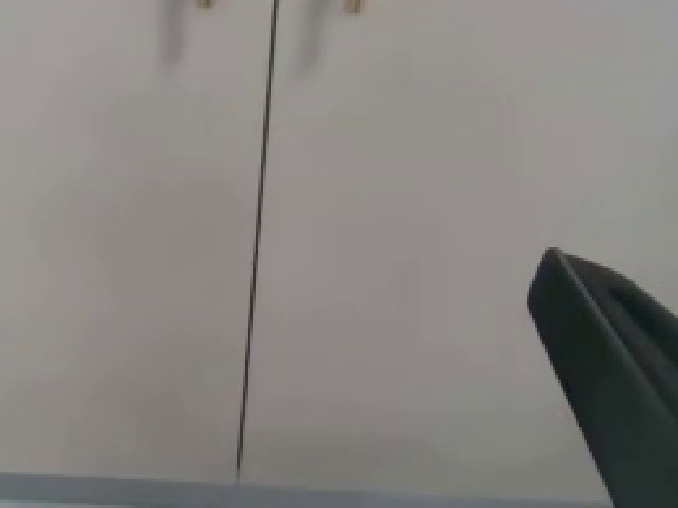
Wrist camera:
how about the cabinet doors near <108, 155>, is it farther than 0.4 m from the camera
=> Yep.
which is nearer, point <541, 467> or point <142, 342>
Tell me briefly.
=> Point <142, 342>, by the look of it.
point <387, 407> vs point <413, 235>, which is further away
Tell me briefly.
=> Point <387, 407> is further.
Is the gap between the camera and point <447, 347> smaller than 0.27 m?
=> Nope.
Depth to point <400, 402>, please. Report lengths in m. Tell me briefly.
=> I'd say 0.674 m.
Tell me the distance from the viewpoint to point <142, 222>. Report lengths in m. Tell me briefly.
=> 0.552 m.
